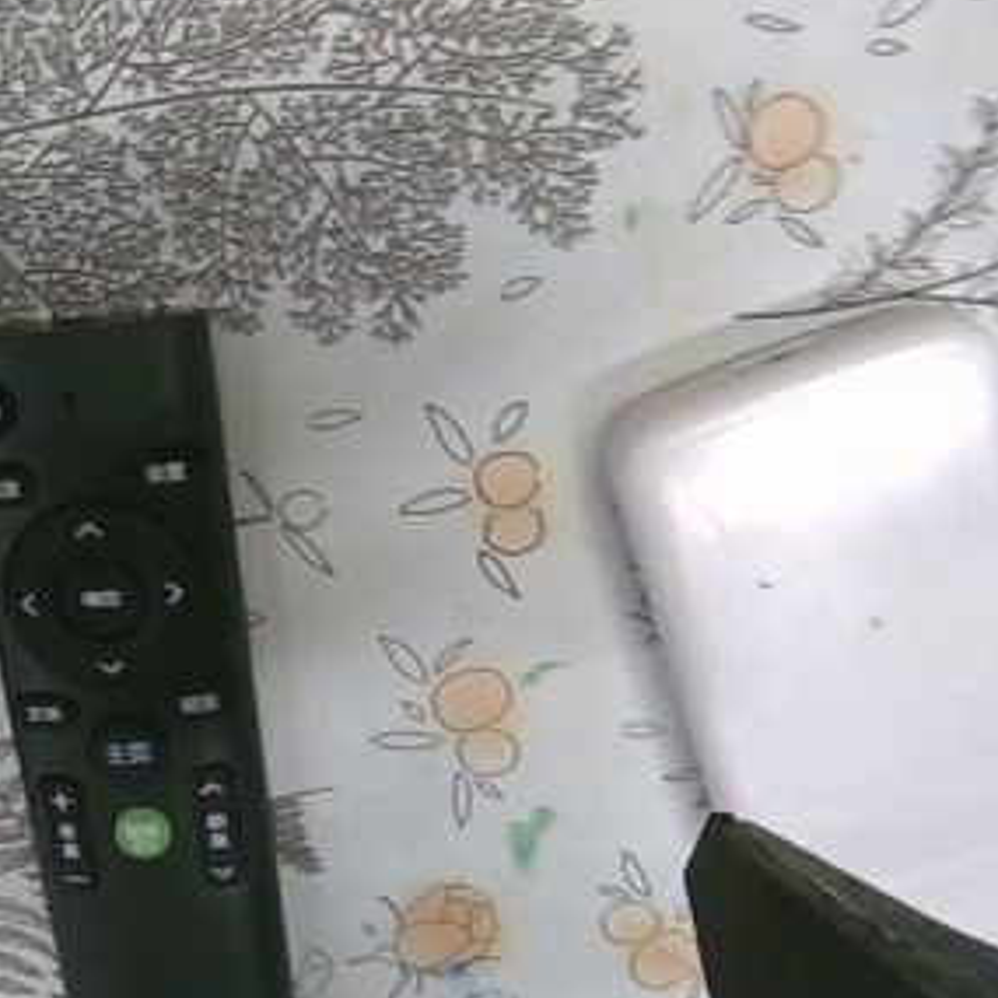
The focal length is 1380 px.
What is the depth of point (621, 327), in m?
0.20
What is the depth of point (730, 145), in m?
0.19
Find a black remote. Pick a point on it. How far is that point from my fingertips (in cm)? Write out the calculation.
Where the fingertips would meet: pixel (292, 851), depth ≈ 14.9 cm
Black remote: pixel (89, 428), depth ≈ 19.5 cm
Ahead = object depth − fingertip depth = 19.5 − 14.9 = 4.6 cm
Right of the fingertips ≈ -2.9 cm
Down from the fingertips ≈ -5.4 cm
Straight-line distance = √(ahead² + right² + down²) = √(4.6² + (-2.9)² + (-5.4)²) = 7.7 cm
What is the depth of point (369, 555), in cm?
21.5
